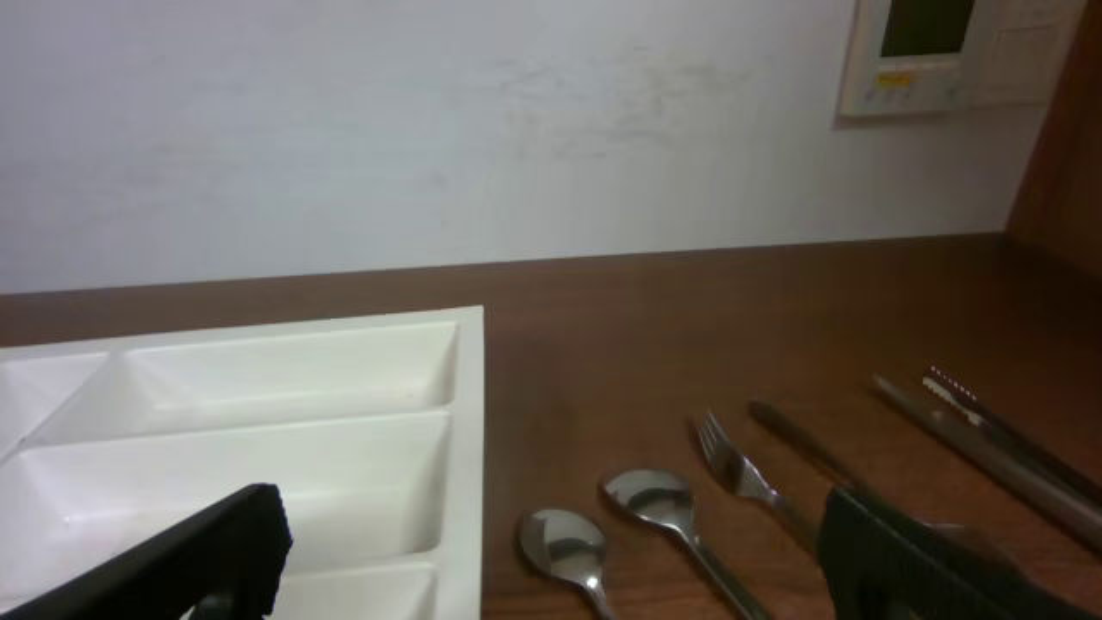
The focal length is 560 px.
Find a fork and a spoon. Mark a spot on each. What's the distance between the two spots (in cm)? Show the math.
Fork: at (736, 474), depth ≈ 32.7 cm
Spoon: at (560, 536), depth ≈ 29.7 cm
Difference across the image ≈ 10.7 cm
Depth difference = 32.7 - 29.7 = 3.0 cm
Total distance = √(difference across the image² + depth difference²) = √(10.7² + 3.0²) = 11.1 cm
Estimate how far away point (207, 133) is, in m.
0.543
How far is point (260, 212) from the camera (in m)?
0.584
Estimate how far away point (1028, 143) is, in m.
0.584
